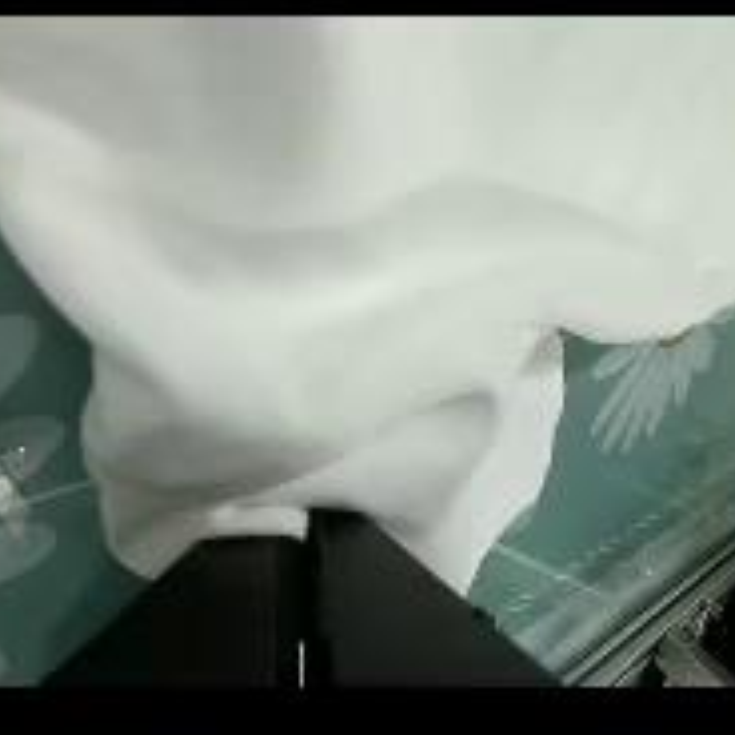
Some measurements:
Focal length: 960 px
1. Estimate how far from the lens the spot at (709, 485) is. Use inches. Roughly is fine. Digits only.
19
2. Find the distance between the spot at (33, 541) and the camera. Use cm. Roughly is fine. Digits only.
16
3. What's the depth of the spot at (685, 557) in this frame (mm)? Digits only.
499
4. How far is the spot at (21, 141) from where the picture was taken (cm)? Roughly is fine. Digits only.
13
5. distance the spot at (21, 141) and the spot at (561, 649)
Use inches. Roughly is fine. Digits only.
14
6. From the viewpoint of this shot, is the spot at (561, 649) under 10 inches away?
no
